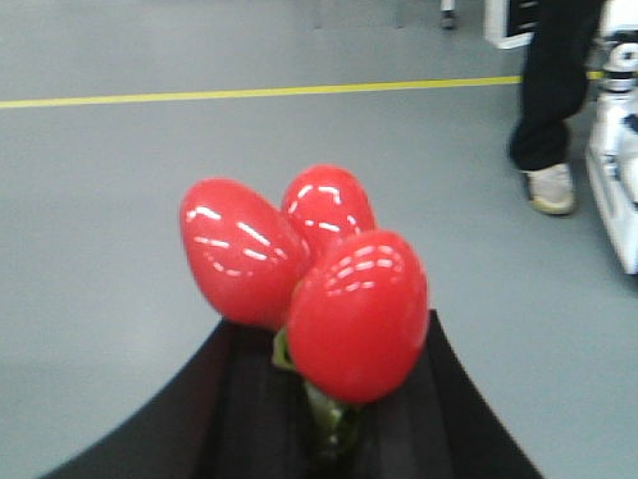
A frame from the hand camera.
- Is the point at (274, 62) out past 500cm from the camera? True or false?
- False.
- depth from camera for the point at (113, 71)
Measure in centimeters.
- The depth is 284.0cm.
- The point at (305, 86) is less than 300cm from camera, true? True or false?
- True.
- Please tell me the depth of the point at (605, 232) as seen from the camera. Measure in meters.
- Depth: 1.562m.
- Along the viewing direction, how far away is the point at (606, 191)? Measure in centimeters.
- Around 147.1cm.
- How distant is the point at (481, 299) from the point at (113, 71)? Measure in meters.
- It comes to 2.106m.
